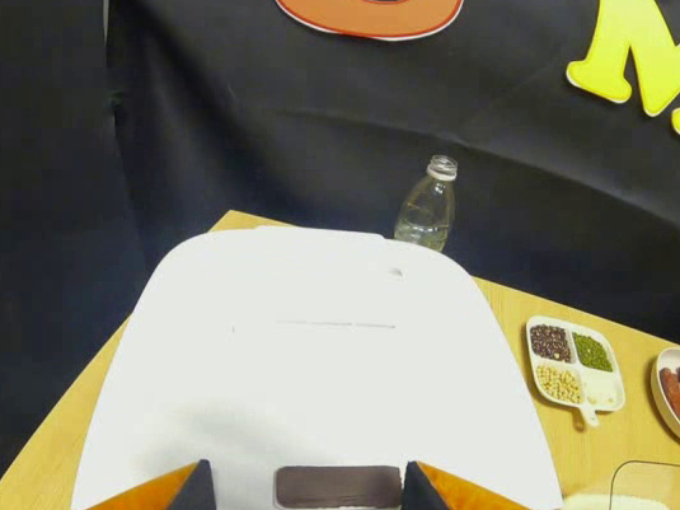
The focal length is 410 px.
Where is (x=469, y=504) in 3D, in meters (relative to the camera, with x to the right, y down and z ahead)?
(0.043, 0.089, 0.102)

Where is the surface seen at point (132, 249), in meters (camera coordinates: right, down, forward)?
(-0.379, -0.021, 0.678)

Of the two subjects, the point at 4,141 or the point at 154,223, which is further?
the point at 154,223

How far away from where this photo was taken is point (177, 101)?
0.565 meters

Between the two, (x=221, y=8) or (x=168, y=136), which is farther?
(x=168, y=136)

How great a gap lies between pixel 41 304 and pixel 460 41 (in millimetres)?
761

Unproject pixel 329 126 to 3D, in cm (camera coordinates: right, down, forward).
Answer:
(-1.3, -20.5, 54.4)

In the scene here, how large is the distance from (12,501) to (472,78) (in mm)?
728

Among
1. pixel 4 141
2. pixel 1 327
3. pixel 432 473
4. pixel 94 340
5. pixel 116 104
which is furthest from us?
pixel 94 340

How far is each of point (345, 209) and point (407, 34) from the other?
0.306 m

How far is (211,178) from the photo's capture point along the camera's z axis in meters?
0.629

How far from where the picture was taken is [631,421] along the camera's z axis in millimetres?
353

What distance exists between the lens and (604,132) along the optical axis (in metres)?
0.474

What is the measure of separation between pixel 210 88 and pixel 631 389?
29.48 inches

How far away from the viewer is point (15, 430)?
0.490 m

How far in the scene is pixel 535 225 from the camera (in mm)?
572

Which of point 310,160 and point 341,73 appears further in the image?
point 310,160

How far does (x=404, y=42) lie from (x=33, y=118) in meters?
0.516

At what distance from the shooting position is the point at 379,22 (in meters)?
0.462

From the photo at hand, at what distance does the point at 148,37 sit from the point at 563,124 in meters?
0.626

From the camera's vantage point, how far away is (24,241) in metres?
0.472

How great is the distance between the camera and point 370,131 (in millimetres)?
538

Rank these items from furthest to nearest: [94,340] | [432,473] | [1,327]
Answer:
[94,340] > [1,327] > [432,473]
